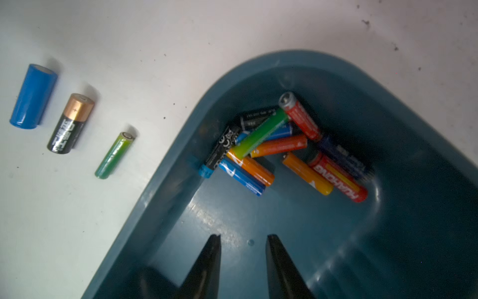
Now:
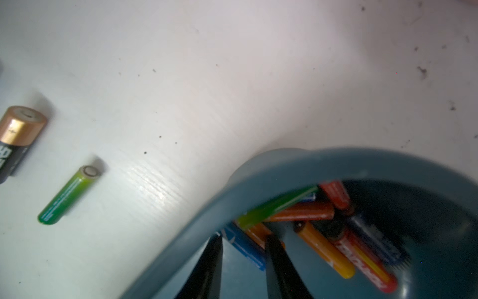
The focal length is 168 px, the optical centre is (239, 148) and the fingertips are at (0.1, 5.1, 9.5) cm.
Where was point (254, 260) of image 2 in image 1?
[251, 188]
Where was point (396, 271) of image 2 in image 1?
[365, 182]
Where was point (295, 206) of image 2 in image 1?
[277, 141]
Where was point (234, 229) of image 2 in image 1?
[233, 164]
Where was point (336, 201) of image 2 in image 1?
[306, 130]
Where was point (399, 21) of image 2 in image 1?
out of view
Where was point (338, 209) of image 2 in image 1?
[310, 138]
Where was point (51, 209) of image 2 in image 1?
[104, 165]
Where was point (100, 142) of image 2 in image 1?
[131, 114]
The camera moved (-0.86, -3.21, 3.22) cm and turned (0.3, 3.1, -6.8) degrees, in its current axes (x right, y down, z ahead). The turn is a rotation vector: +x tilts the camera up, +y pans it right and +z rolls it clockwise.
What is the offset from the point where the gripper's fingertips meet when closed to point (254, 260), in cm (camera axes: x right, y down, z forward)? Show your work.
Match in image 1: (251, 188)
Lens distortion: small
Corrected for the turn = (251, 188) rotated by (-0.3, -3.1, 6.8) degrees = (237, 189)
Disparity in y = 189 - 260 = -71 px
Pixels from centre = 189 - 148 = 41 px
Depth = (focal length * move down - pixels from centre * move ahead) / disparity = (168 * (-3.21) - 41 * 3.22) / (-71) = (-539.28 - 132.02) / (-71) = -671.3 / (-71) = 9.5 cm
Right of the camera ~ 0.8 cm
Down from the camera ~ 5.9 cm
From the fingertips = (right, down, depth) - fingertips = (0.8, 5.9, 9.5) - (0.1, 5.1, 9.5) = (0.7, 0.8, 0.0) cm
Between the fingers? yes
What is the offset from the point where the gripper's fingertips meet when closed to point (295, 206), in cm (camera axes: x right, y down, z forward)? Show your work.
Match in image 1: (277, 141)
Lens distortion: small, but non-square pixels can throw off triangulation
Estimated depth ~ 9.7 cm
Right of the camera ~ 3.2 cm
Down from the camera ~ 3.1 cm
From the fingertips = (right, down, depth) - fingertips = (3.2, 3.1, 9.7) - (0.1, 5.1, 9.5) = (3.1, -2.0, 0.2) cm
Between the fingers? maybe
